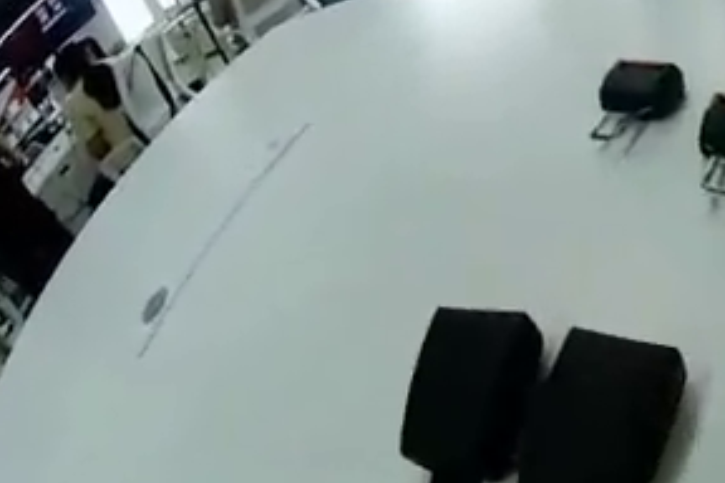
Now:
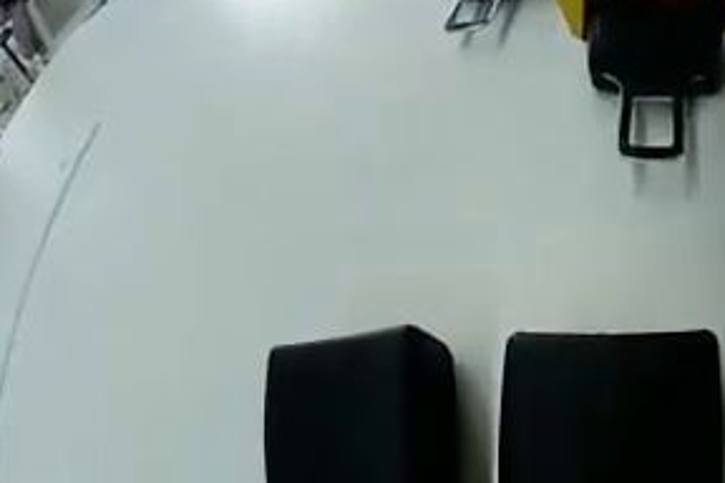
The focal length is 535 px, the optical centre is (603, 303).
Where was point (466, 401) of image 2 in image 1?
[542, 364]
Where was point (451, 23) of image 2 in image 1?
[596, 133]
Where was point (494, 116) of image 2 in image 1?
[607, 202]
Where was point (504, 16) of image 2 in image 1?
[634, 132]
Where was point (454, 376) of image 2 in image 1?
[542, 347]
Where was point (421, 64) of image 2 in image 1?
[568, 155]
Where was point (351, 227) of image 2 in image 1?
[499, 253]
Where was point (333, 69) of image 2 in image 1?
[506, 142]
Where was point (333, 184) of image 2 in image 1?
[493, 223]
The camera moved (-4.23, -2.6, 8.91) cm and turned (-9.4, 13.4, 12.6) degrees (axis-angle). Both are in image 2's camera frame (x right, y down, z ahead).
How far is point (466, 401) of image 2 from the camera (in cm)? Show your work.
In image 1: (542, 364)
Lens distortion: small
Without the rotation = (542, 364) rotated by (9.4, -13.4, -12.6) degrees = (417, 304)
Parallax in y = 304 - 401 = -97 px
Pixels from centre = 304 - 303 = 1 px
Depth = (focal length · move down - pixels from centre · move ahead) / parallax = (535 · (-2.6) - 1 · 8.91) / (-97) = (-1391 - 8.91) / (-97) = -1399.91 / (-97) = 14.4 cm
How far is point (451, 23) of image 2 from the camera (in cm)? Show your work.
In image 1: (596, 133)
Lens distortion: too large to triangulate
Estimated depth ≈ 21.6 cm
